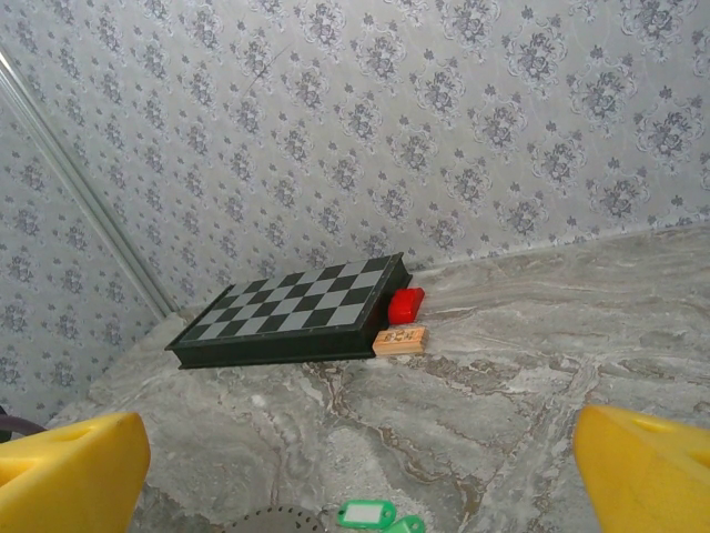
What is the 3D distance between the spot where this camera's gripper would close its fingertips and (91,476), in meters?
0.051

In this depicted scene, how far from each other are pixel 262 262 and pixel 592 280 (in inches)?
21.86

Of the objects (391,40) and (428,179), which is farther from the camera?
(428,179)

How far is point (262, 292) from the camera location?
0.718 meters

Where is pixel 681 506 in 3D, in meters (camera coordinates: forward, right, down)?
(0.065, 0.050, 0.037)

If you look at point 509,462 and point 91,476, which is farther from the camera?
point 509,462

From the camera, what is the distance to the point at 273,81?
62.6 centimetres

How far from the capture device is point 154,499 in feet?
1.468

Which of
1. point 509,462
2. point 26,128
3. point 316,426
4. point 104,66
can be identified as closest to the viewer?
point 509,462

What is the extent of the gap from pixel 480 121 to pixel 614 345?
31.4cm

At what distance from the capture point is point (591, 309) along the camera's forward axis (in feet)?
1.427

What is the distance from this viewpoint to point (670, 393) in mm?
323

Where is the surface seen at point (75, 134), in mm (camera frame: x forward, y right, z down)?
(821, -537, -253)

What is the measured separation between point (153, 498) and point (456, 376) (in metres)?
0.340

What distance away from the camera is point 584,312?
43.6cm

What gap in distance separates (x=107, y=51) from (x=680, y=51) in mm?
797

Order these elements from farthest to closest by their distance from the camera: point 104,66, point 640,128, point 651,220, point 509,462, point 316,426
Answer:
1. point 104,66
2. point 651,220
3. point 640,128
4. point 316,426
5. point 509,462

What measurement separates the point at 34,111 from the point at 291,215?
0.543m

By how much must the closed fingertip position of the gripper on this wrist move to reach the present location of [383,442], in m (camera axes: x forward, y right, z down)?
(0.301, 0.023, 0.125)

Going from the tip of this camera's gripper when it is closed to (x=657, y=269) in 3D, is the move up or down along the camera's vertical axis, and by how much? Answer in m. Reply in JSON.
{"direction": "up", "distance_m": 0.033}

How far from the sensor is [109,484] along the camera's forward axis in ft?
0.267

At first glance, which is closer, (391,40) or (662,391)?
(662,391)

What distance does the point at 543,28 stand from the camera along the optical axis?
1.573 ft

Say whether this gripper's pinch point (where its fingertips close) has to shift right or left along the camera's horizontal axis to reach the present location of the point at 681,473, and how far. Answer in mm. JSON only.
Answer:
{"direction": "right", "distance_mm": 48}

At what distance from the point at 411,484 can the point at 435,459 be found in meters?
0.029

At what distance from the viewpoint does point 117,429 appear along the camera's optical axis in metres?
0.084

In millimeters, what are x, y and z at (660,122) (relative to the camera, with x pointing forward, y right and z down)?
(483, 343, -163)
